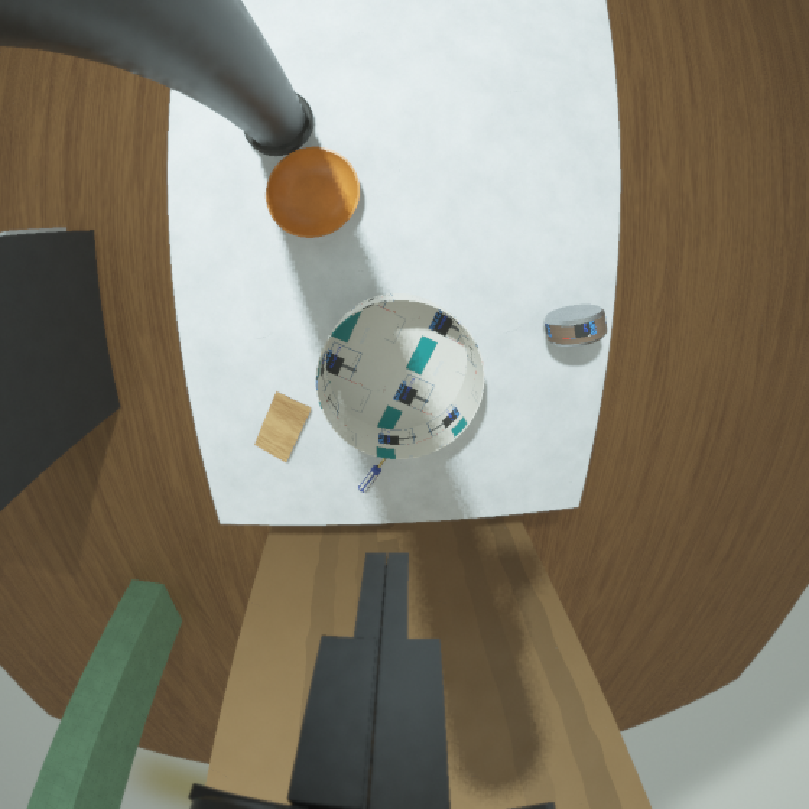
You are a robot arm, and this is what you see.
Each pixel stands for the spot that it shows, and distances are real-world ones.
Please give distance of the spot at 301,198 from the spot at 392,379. 27 cm
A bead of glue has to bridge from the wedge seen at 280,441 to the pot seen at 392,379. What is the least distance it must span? 4 cm
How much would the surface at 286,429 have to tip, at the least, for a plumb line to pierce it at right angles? 10 degrees
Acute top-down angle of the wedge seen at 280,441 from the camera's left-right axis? 61 degrees
